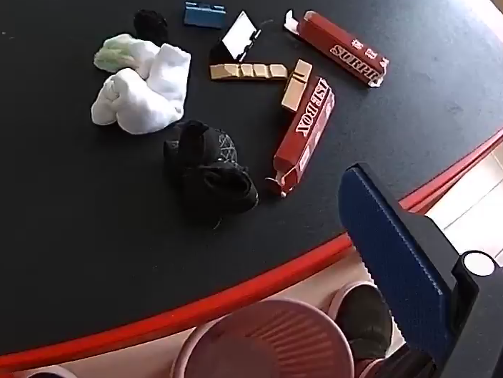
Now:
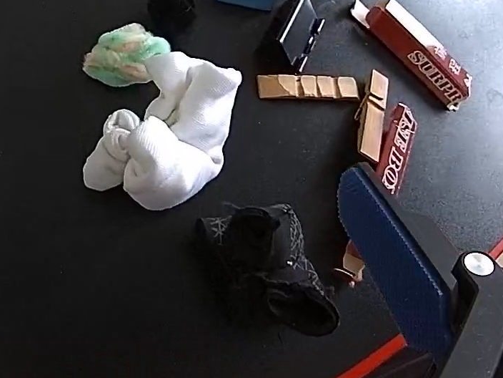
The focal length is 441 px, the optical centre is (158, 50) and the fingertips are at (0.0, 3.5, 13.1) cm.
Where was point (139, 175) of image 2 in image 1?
[125, 111]
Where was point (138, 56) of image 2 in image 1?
[128, 51]
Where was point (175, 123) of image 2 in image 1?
[147, 79]
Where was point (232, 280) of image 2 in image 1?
[183, 174]
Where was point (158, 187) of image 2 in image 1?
[137, 118]
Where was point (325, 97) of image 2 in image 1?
[260, 77]
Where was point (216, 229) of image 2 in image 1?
[174, 146]
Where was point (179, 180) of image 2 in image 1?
[150, 113]
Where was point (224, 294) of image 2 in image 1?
[182, 190]
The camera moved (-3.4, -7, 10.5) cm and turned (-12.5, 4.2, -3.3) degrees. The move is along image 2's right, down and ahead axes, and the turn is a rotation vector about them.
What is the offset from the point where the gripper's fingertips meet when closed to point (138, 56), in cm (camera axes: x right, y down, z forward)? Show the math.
In image 1: (128, 51)
Lens distortion: small
With the camera's turn undone = (128, 51) rotated by (12.5, -4.2, 3.3) degrees = (97, -50)
Disparity in y = -50 - 56 = -106 px
Pixels from centre = -50 - 50 = -100 px
Depth = (focal length · move down - pixels from centre · move ahead) / disparity = (441 · (-7) - (-100) · 10.5) / (-106) = (-3087 - (-1050)) / (-106) = -2037 / (-106) = 19.2 cm
Right of the camera = (x - centre x) · depth / focal length = (138 - 158) · 19.2 / 441 = -0.9 cm
Down from the camera = (y - centre y) · depth / focal length = (56 - 50) · 19.2 / 441 = 0.3 cm
Offset = (right, down, depth) - fingertips = (-0.9, 0.3, 19.2) - (0.0, 3.5, 13.1) = (-0.9, -3.2, 6.1) cm
Between the fingers? no
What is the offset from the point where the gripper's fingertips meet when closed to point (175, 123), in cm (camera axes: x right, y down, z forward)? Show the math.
In image 1: (147, 79)
Lens distortion: small
With the camera's turn undone = (147, 79) rotated by (12.5, -4.2, 3.3) degrees = (115, -20)
Disparity in y = -20 - 123 = -143 px
Pixels from centre = -20 - 50 = -70 px
Depth = (focal length · move down - pixels from centre · move ahead) / disparity = (441 · (-7) - (-70) · 10.5) / (-143) = (-3087 - (-735)) / (-143) = -2352 / (-143) = 16.4 cm
Right of the camera = (x - centre x) · depth / focal length = (175 - 158) · 16.4 / 441 = 0.6 cm
Down from the camera = (y - centre y) · depth / focal length = (123 - 50) · 16.4 / 441 = 2.7 cm
Offset = (right, down, depth) - fingertips = (0.6, 2.7, 16.4) - (0.0, 3.5, 13.1) = (0.6, -0.8, 3.3) cm
Between the fingers? no
